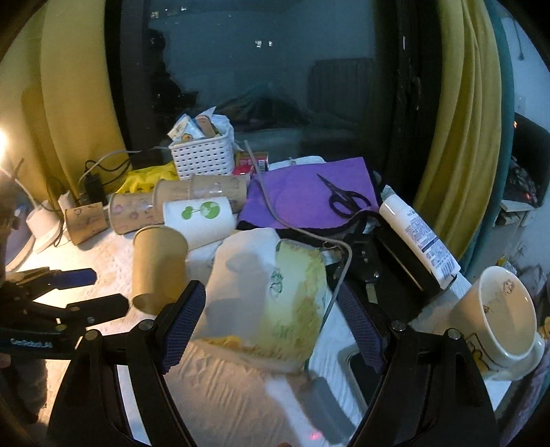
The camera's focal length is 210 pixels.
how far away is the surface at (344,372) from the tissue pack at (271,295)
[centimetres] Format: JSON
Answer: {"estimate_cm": 9.2}
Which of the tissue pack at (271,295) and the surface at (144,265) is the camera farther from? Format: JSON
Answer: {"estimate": "surface at (144,265)"}
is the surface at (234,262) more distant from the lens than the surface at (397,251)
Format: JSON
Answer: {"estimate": false}
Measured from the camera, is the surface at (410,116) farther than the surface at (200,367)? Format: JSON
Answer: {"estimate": true}
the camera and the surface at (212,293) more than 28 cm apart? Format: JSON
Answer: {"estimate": false}
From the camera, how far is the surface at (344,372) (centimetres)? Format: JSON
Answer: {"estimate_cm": 13.4}
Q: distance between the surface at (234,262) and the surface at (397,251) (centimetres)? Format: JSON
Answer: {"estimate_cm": 17.1}
